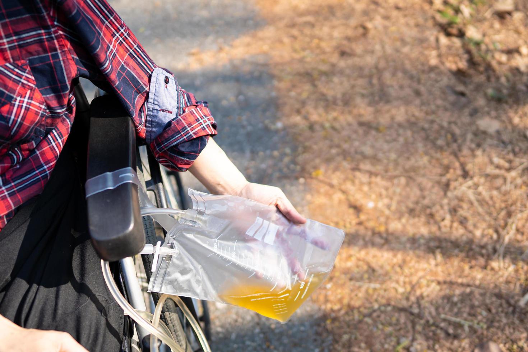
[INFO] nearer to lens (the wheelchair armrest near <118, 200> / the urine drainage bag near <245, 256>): The wheelchair armrest
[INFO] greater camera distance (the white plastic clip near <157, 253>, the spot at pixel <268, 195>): The spot at pixel <268, 195>
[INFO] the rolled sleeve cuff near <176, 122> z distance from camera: 0.80 m
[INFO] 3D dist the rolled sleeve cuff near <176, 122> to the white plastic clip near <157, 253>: 0.18 m
